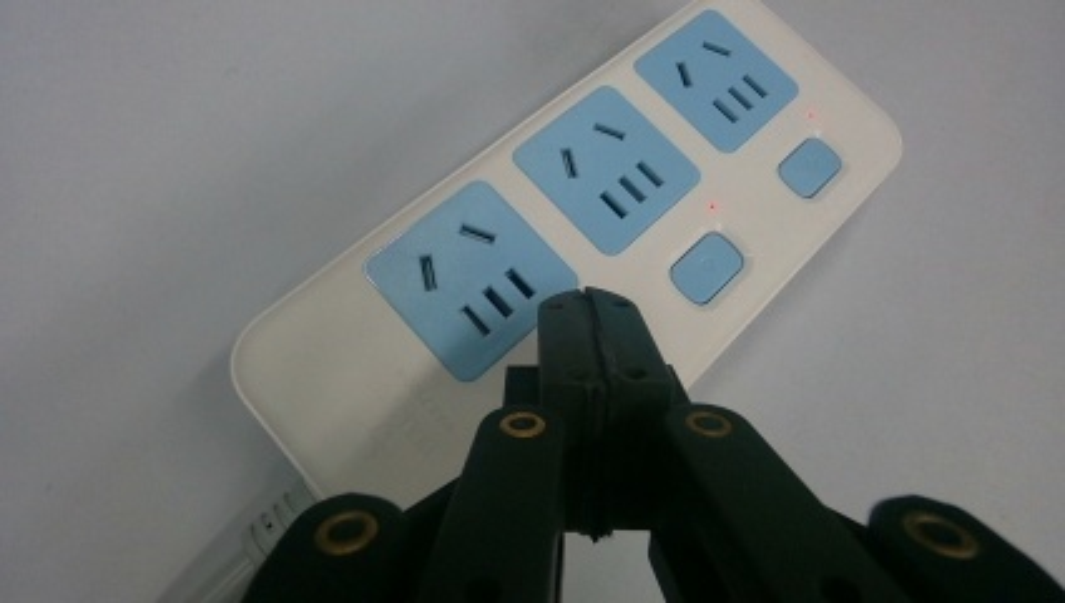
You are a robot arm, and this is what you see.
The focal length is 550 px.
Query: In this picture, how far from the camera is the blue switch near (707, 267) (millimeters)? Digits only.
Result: 124
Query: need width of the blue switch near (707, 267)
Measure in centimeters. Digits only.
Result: 1
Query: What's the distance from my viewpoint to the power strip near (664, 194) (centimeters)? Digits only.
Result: 13
